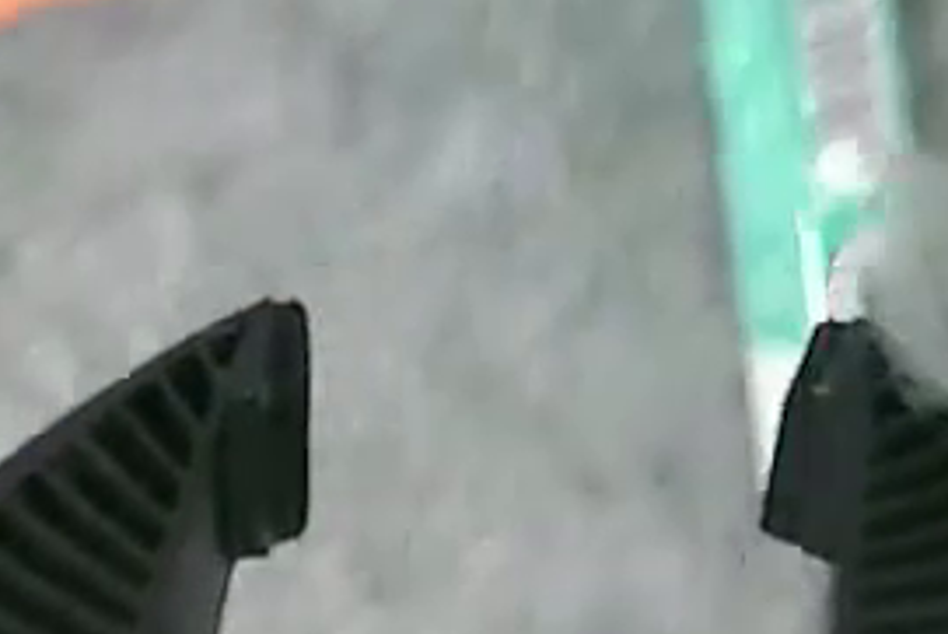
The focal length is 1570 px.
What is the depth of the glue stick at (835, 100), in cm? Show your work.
Real size: about 2.1 cm
Edges: (710, 115), (905, 92)
Size in the image = sqrt((905 - 710)^2 + (115 - 92)^2) = 196 px
Depth = focal length * real size / size in the image = 1570 * 2.1 / 196 = 16.8 cm
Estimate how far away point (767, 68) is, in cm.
16.7
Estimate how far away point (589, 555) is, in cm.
19.3
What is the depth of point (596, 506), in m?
0.193
